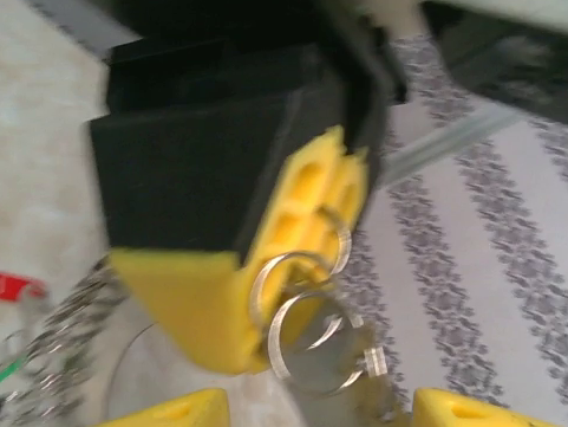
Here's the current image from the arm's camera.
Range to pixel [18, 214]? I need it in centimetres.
around 39.8 centimetres
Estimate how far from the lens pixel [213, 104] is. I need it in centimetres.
around 10.1 centimetres
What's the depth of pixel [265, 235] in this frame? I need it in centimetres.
around 9.7 centimetres
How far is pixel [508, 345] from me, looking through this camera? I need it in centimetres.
around 62.6 centimetres
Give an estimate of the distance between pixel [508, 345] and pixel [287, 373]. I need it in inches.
around 24.7 inches
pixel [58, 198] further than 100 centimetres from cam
no
